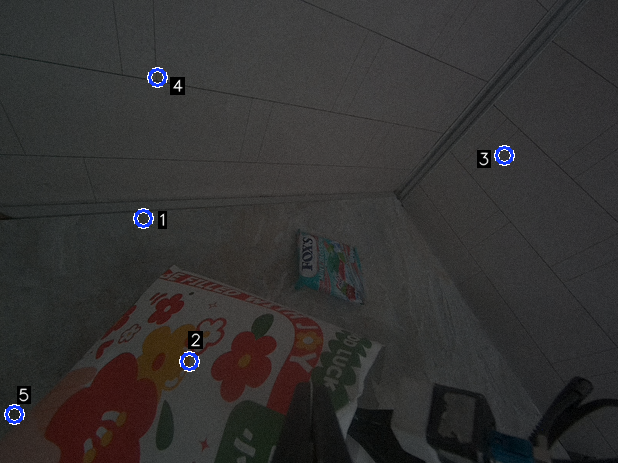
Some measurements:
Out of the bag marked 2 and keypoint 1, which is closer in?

the bag marked 2

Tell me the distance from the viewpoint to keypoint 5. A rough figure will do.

25 centimetres

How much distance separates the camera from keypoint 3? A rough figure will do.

63 centimetres

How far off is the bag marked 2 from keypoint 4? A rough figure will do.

34 centimetres

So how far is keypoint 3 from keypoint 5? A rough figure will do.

93 centimetres

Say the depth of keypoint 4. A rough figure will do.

34 centimetres

